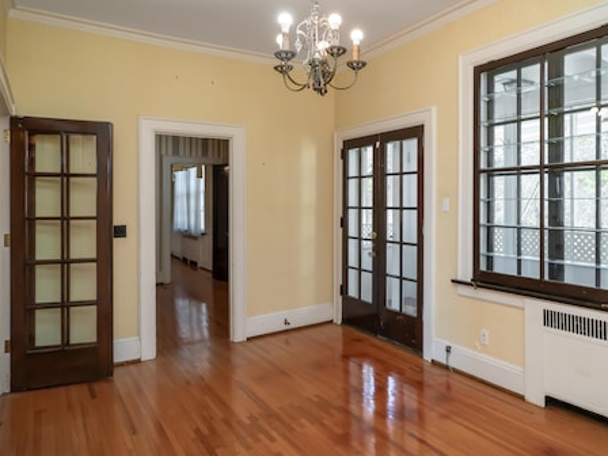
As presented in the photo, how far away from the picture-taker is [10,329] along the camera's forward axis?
3.75 meters

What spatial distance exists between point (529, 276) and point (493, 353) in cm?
68

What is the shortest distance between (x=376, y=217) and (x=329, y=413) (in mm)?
2145

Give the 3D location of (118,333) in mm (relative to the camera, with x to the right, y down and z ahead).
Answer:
(-1618, 929, 4305)

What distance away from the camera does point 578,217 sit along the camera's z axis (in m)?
2.89

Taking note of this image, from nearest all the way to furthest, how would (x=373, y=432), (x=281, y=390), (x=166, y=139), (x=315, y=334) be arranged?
(x=373, y=432) < (x=281, y=390) < (x=315, y=334) < (x=166, y=139)

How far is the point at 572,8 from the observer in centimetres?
284

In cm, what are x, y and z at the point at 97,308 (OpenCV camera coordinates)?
(-165, 65, 395)

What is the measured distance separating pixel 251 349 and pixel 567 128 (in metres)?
3.32

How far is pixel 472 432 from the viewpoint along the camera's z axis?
2747 millimetres

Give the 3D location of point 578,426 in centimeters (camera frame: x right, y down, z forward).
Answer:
(171, 124, 274)

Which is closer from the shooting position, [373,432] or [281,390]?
[373,432]

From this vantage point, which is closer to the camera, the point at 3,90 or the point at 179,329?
the point at 3,90

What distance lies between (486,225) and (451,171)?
1.82 ft

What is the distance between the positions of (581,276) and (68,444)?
130 inches

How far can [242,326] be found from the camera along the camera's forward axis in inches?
190

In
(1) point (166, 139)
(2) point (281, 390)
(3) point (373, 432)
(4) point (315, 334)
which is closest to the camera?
(3) point (373, 432)

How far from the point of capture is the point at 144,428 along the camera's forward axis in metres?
3.02

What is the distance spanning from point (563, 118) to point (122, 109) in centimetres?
361

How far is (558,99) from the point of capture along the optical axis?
3003 mm

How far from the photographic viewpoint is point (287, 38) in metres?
2.49

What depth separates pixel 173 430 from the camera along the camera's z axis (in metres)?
2.96

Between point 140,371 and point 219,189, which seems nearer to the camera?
point 140,371
